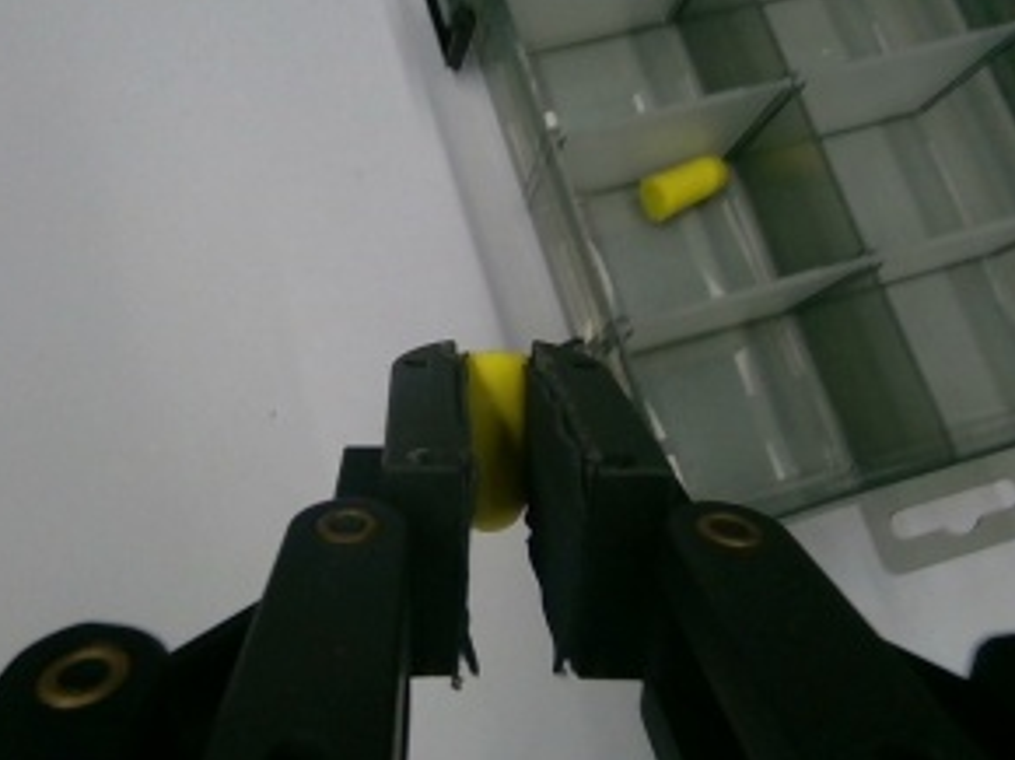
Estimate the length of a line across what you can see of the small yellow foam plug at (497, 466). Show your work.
Actual size ≈ 2.0 cm
Edges: (497, 355), (497, 530)
Apparent size = 530 − 355 = 175 px
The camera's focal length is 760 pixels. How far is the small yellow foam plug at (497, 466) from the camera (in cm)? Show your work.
Depth = focal length × actual size / apparent size = 760 × 2.0 / 175 = 8.7 cm
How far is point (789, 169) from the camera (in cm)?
19.6
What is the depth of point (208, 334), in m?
0.211
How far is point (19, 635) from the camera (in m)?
0.192
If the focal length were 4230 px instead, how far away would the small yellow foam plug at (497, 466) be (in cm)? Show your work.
Depth = focal length × actual size / apparent size = 4230 × 2.0 / 175 = 48.3 cm
